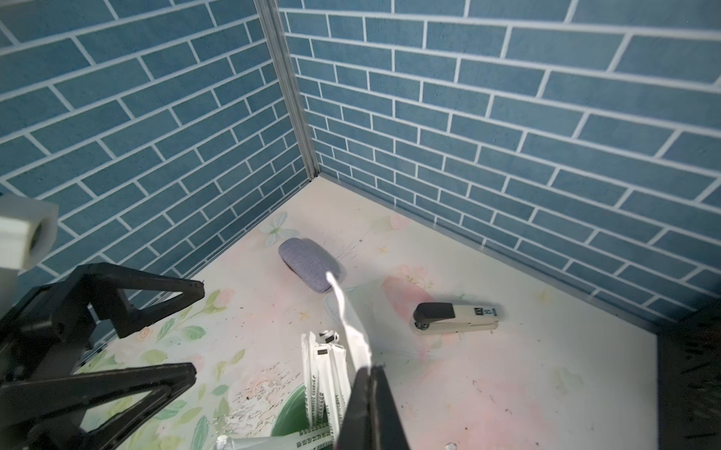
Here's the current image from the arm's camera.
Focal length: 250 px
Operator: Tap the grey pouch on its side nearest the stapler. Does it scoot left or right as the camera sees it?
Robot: left
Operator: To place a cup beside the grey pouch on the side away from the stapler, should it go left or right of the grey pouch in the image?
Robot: left
